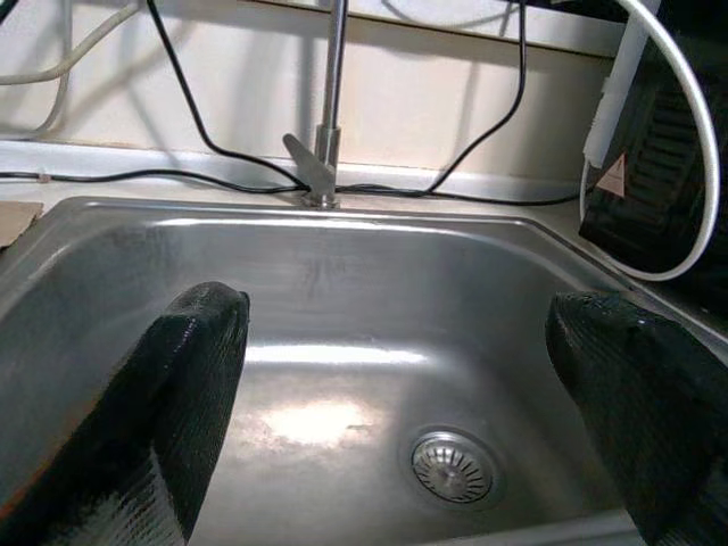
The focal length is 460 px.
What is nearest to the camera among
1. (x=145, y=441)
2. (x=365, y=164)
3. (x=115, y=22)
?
(x=145, y=441)

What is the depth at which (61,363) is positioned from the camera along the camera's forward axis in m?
0.353

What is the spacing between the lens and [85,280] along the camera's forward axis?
0.386 m

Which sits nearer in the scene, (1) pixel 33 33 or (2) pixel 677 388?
(2) pixel 677 388

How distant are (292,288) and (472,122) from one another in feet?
1.039

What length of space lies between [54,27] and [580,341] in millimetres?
565

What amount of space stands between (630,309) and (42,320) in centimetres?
37.7

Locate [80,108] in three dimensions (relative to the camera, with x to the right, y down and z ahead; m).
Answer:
(-0.305, -0.170, 0.487)

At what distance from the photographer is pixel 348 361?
54.0 centimetres

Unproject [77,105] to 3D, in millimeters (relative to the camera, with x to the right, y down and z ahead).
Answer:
(-307, -173, 485)

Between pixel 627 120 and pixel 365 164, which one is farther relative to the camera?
pixel 365 164

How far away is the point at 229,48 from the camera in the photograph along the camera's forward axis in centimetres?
49.2

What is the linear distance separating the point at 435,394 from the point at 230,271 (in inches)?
10.69

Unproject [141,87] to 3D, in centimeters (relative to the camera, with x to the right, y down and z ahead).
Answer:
(-24.1, -19.5, 49.1)

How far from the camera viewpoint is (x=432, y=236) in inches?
20.39

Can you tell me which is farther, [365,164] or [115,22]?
[365,164]

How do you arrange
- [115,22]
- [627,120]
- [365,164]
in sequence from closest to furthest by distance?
[115,22], [627,120], [365,164]

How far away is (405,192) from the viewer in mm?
594

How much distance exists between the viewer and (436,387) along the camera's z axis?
0.535 metres

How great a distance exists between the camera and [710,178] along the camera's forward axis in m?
0.316

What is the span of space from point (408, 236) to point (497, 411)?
22.2cm

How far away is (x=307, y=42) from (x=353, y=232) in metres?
0.219

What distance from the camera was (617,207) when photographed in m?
0.482
